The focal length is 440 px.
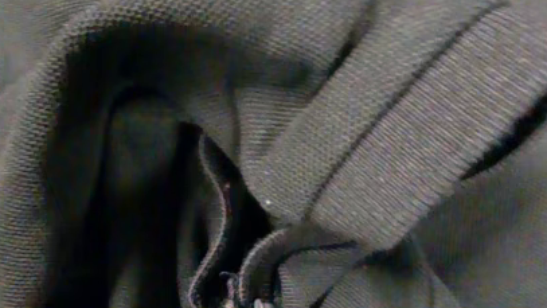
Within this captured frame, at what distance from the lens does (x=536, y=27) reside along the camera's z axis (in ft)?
0.205

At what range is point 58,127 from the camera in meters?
0.078

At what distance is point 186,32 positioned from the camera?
73 millimetres

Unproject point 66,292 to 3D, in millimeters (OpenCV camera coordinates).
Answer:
(-50, 33, 102)

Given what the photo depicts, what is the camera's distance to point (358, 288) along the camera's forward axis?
0.100 meters

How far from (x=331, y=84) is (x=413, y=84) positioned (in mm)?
13

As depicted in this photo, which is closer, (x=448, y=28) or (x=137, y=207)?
(x=448, y=28)

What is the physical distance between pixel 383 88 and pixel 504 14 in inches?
0.78

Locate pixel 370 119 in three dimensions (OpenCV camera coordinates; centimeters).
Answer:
(1.5, -0.5, 6.9)

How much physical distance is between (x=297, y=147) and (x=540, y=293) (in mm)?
79

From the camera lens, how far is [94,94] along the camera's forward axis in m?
0.082

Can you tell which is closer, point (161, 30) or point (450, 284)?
point (161, 30)

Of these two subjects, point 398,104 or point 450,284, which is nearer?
point 398,104

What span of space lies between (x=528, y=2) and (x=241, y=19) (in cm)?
9.1

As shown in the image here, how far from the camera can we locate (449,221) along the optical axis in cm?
11.2

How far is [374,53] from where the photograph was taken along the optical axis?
0.226 feet

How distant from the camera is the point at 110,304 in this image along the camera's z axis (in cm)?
10.3

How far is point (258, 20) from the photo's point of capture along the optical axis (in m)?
0.071

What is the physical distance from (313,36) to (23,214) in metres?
0.063

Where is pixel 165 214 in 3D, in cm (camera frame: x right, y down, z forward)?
(-2.7, 1.5, 10.6)

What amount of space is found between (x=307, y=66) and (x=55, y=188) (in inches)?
2.13
